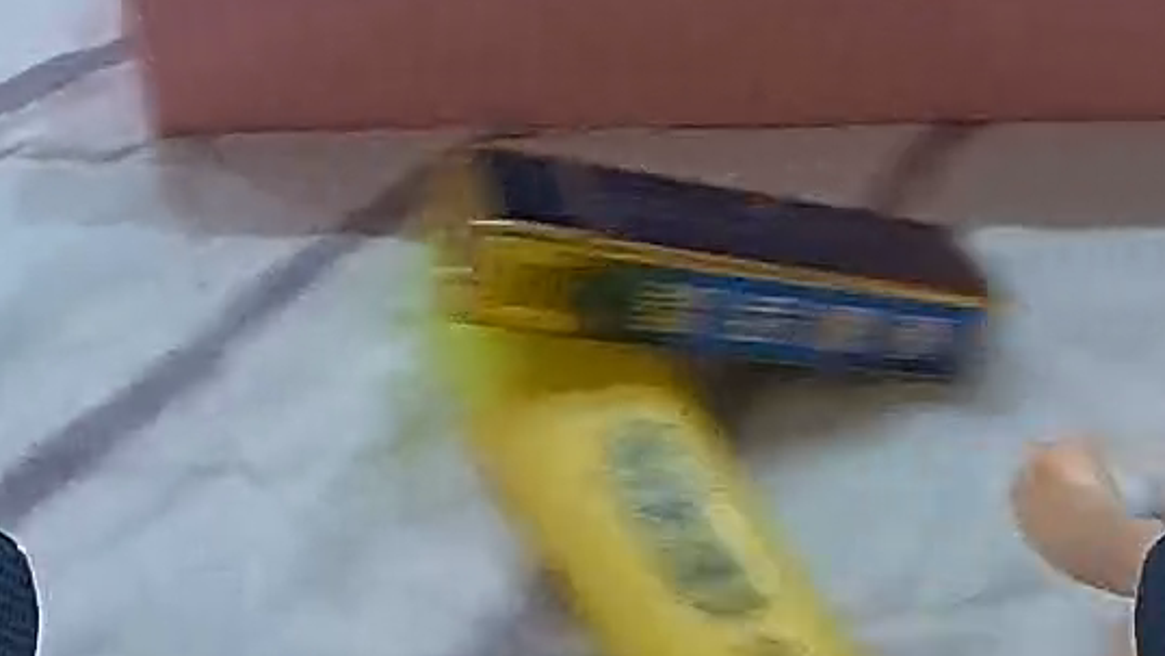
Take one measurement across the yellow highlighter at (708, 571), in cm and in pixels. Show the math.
Actual size ≈ 2.4 cm
Endpoints: (596, 643), (771, 532)
Size in the image = sqrt((771 - 596)^2 + (643 - 532)^2) = 207 px
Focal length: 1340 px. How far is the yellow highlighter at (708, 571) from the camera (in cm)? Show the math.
Distance = focal length * actual size / size in the image = 1340 * 2.4 / 207 = 15.5 cm
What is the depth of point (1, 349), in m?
0.174
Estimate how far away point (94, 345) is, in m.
0.177
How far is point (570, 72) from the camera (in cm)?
21.1
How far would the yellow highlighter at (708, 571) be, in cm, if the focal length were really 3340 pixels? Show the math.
Distance = focal length * actual size / size in the image = 3340 * 2.4 / 207 = 38.7 cm
